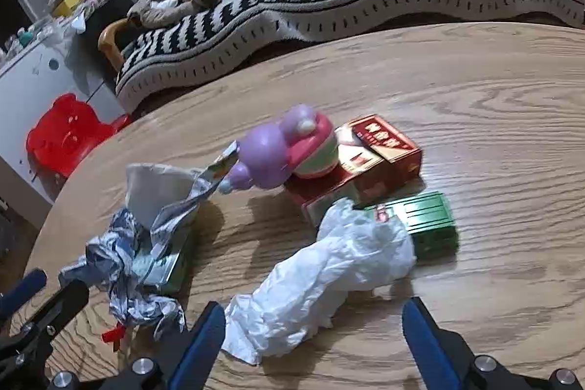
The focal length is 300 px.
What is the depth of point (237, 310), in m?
0.18
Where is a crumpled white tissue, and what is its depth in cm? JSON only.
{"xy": [327, 276], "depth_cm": 14.4}
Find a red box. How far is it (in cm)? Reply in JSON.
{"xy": [377, 158], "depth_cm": 18.9}
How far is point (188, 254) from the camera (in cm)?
22.4
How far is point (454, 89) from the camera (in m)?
0.24
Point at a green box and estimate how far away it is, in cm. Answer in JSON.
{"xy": [425, 221], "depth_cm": 15.5}
